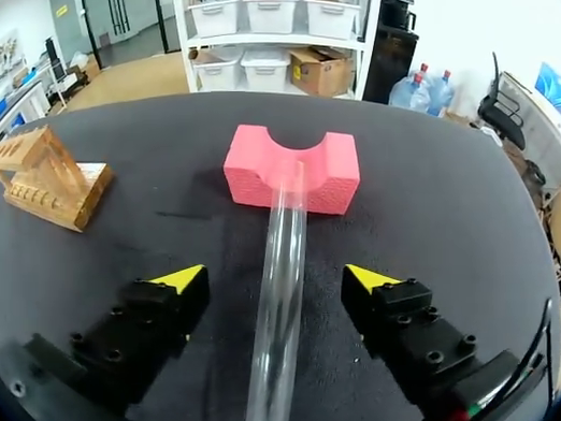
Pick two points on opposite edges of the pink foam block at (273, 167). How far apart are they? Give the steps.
True span ≈ 7.9 cm
Opposite edges: (225, 162), (359, 176)
Span in the image = √((359 - 225)² + (176 - 162)²) = 135 px
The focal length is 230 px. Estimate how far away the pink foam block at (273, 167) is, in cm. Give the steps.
Distance from the camera = focal length · true span / span in the image = 230 · 7.9 / 135 = 13.5 cm
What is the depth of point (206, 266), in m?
0.130
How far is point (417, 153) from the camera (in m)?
0.205
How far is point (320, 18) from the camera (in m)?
0.970
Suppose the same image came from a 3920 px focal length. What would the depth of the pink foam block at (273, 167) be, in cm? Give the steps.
Distance from the camera = focal length · true span / span in the image = 3920 · 7.9 / 135 = 229.4 cm
